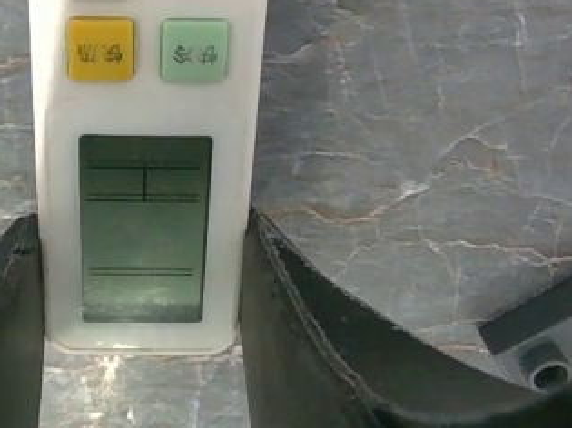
**Measure the straight-line distance from the surface at (342, 267) to the surface at (137, 325). In centimetres, please. Roughly is fine.**
5 cm

**Am I right that the surface at (84, 51) is closer to the camera than the surface at (137, 325), or not?**
yes

**Tell me the distance from the camera to the surface at (342, 267). In centimetres, please. Roughly is fine.**
17 cm

**Estimate the real-world distance between the surface at (335, 294) and the surface at (84, 51). In centimetres, please. Roughly is fine.**
5 cm

**Would the surface at (273, 102) be farther from the viewpoint than the surface at (335, 294)?**
yes

**Does the surface at (551, 303) appear closer to the camera than the surface at (133, 91) in this picture?**
no

**So how far is the surface at (273, 102) from the surface at (551, 303), in centimetres? Roughly is fine.**
8 cm

